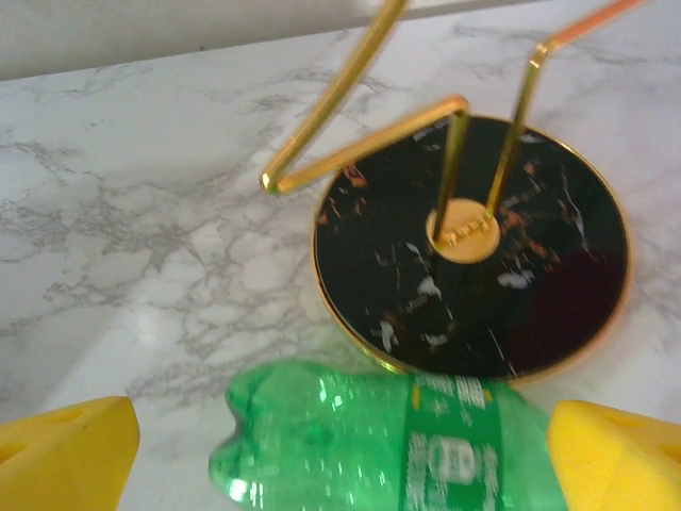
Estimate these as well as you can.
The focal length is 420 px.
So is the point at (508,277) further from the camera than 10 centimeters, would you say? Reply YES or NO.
YES
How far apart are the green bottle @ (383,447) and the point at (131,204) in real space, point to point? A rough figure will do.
Around 22 centimeters.
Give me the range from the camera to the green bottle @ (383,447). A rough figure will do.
The depth is 14 centimeters.
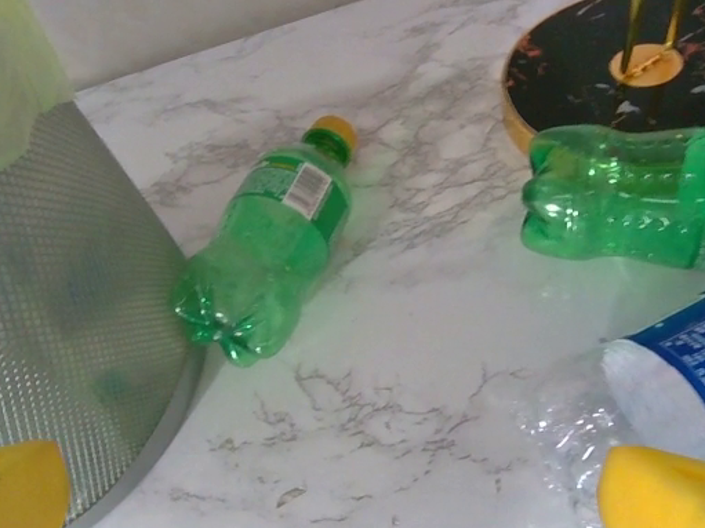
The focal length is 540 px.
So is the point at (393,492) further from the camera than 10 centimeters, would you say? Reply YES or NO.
YES
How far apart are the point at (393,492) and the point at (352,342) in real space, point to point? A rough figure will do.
Around 8 centimeters.
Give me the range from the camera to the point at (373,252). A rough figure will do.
The depth is 31 centimeters.
